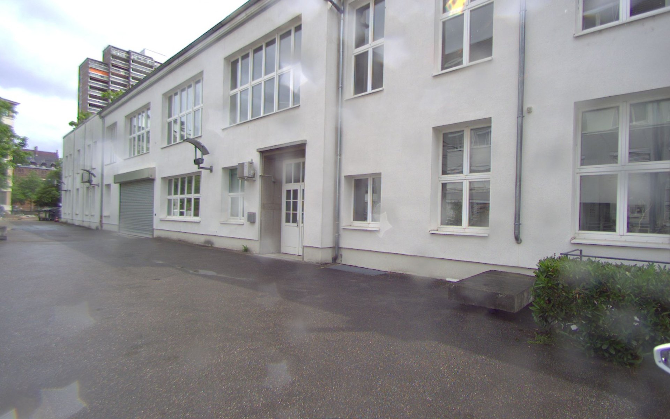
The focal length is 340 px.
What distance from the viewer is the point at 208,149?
570 inches

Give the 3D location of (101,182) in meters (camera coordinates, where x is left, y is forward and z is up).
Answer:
(17.98, 26.18, 2.17)

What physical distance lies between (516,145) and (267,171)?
8.03m

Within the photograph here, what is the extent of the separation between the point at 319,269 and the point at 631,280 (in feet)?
24.5

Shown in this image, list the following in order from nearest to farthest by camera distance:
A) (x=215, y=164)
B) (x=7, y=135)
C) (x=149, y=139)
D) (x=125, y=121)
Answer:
(x=215, y=164) < (x=149, y=139) < (x=125, y=121) < (x=7, y=135)

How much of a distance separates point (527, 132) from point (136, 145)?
22600 millimetres

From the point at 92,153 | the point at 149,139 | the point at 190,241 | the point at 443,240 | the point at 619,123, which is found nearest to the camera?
the point at 619,123

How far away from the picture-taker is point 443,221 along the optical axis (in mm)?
8769

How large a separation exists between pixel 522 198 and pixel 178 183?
52.0 ft

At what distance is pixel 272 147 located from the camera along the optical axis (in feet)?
37.6

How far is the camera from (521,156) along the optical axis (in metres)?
6.78

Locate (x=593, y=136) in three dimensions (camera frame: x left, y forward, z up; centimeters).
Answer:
(-531, 712, 150)

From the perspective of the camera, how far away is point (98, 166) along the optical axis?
86.2 feet

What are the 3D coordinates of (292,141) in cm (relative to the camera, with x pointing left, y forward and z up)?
(138, 1056, 208)

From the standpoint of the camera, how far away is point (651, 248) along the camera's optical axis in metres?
5.49

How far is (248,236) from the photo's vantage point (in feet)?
40.4

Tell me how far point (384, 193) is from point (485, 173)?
2486 millimetres

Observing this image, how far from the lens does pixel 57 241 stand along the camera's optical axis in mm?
14362

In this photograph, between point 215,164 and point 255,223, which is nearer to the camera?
point 255,223

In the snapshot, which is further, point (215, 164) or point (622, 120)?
point (215, 164)

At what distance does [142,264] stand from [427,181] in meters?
7.66

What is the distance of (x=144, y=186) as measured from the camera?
19597mm

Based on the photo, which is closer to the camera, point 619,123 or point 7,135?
point 619,123
